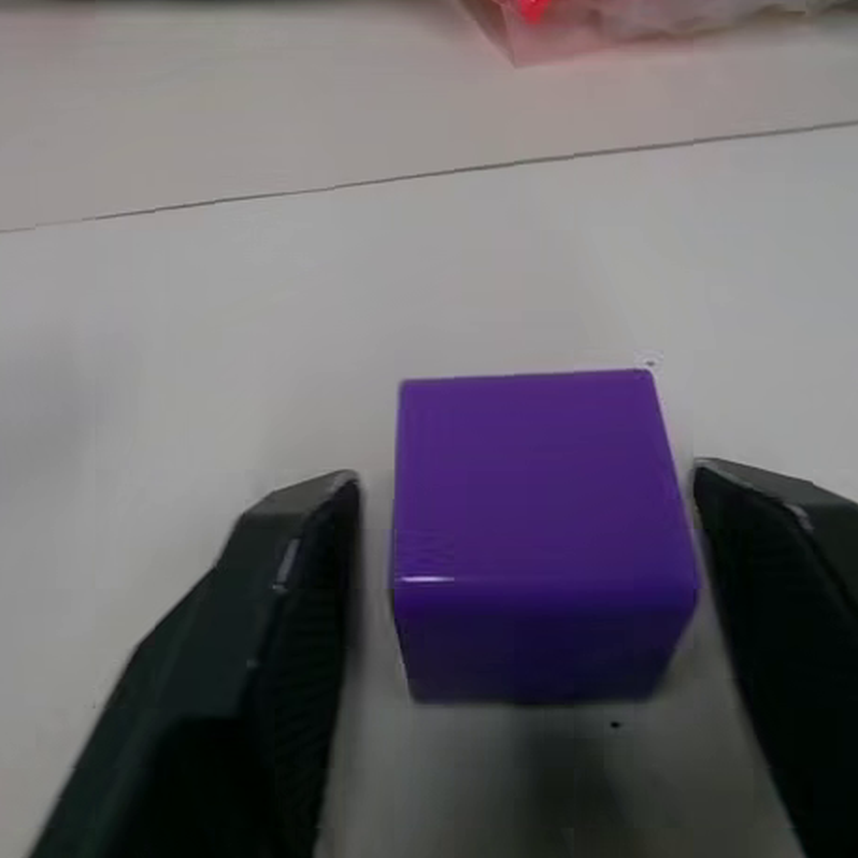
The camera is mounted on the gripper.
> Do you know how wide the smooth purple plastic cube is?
Around 3.1 centimetres across.
